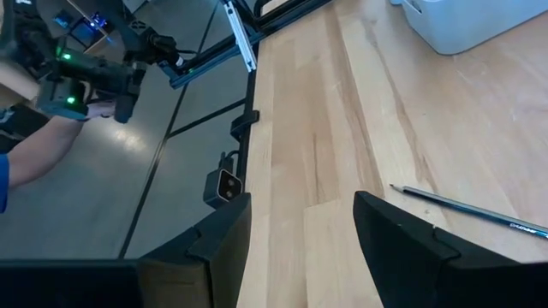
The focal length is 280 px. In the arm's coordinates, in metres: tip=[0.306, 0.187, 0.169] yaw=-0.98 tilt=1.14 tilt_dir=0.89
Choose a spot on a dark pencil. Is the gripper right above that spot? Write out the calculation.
Dark pencil: at (495, 217)
Going straight down, the gripper lands at: (408, 296)
Offset right in the image ≈ 0.082 m
Offset up in the image ≈ 0.049 m
Image right, in the arm's axes = (cos(yaw), sin(yaw)) = (cos(-0.98), sin(-0.98)) = (0.557, -0.830)
Image up, in the arm's axes = (-sin(yaw), cos(yaw)) = (0.830, 0.557)
Move = offset right × image right + offset up × image up = 0.082 × (0.557, -0.830) + 0.049 × (0.830, 0.557) = (0.086, -0.041) m
Target = tip + move = (0.306, 0.187) + (0.086, -0.041) = (0.392, 0.146) m
Length of the move = √(0.086² + (-0.041)²) = 0.095 m
Lined up (within 0.02 m)? 0.095 ≥ 0.02, so no
